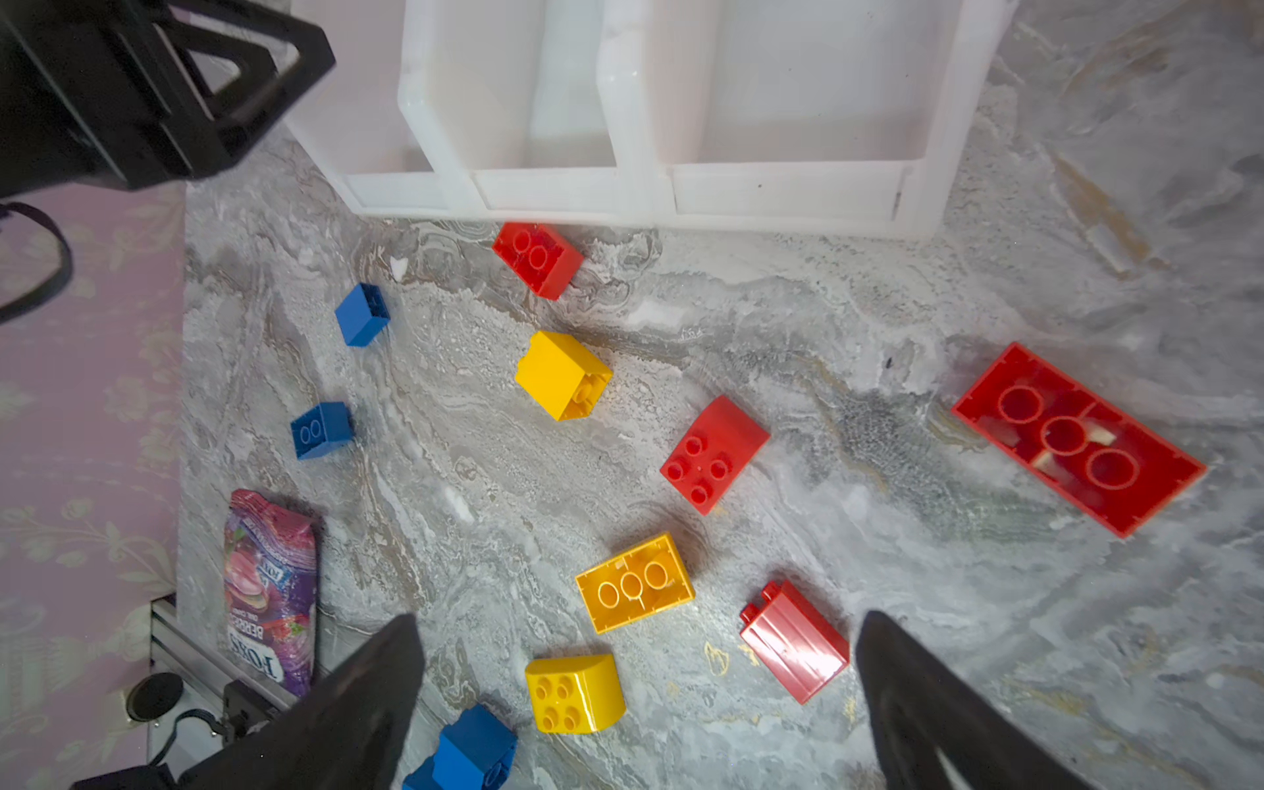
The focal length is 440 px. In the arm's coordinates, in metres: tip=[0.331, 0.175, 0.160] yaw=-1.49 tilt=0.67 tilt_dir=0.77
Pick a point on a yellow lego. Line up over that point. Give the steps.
Yellow lego: at (638, 582)
Going straight down, the gripper lands at: (761, 499)
Error right in the picture ~ -0.063 m
Error up in the picture ~ -0.045 m
Picture right, in the arm's axes = (cos(yaw), sin(yaw)) = (cos(-1.49), sin(-1.49)) = (0.081, -0.997)
Picture up, in the arm's axes = (-sin(yaw), cos(yaw)) = (0.997, 0.081)
Move = error right * picture right + error up * picture up = -0.063 * (0.081, -0.997) + (-0.045) * (0.997, 0.081) = (-0.050, 0.059) m
New position = tip + move = (0.331, 0.175) + (-0.050, 0.059) = (0.281, 0.234) m
Distance to move = sqrt((-0.050)**2 + 0.059**2) = 0.077 m
Lined up to begin with (within 0.02 m)? 0.077 >= 0.02, so no
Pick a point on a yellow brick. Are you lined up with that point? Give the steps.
Yellow brick: at (577, 692)
Going straight down, the gripper lands at: (761, 499)
Error right in the picture ~ -0.102 m
Error up in the picture ~ -0.110 m
Picture right, in the arm's axes = (cos(yaw), sin(yaw)) = (cos(-1.49), sin(-1.49)) = (0.081, -0.997)
Picture up, in the arm's axes = (-sin(yaw), cos(yaw)) = (0.997, 0.081)
Move = error right * picture right + error up * picture up = -0.102 * (0.081, -0.997) + (-0.110) * (0.997, 0.081) = (-0.118, 0.093) m
New position = tip + move = (0.331, 0.175) + (-0.118, 0.093) = (0.213, 0.268) m
Distance to move = sqrt((-0.118)**2 + 0.093**2) = 0.150 m
Lined up (within 0.02 m)? 0.150 >= 0.02, so no
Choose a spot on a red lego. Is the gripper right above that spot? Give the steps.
Red lego: at (1077, 442)
Going straight down, the gripper lands at: (761, 499)
Error right in the picture ~ 0.115 m
Error up in the picture ~ 0.033 m
Picture right, in the arm's axes = (cos(yaw), sin(yaw)) = (cos(-1.49), sin(-1.49)) = (0.081, -0.997)
Picture up, in the arm's axes = (-sin(yaw), cos(yaw)) = (0.997, 0.081)
Move = error right * picture right + error up * picture up = 0.115 * (0.081, -0.997) + 0.033 * (0.997, 0.081) = (0.042, -0.112) m
New position = tip + move = (0.331, 0.175) + (0.042, -0.112) = (0.373, 0.063) m
Distance to move = sqrt(0.042**2 + (-0.112)**2) = 0.120 m
Lined up (within 0.02 m)? 0.120 >= 0.02, so no
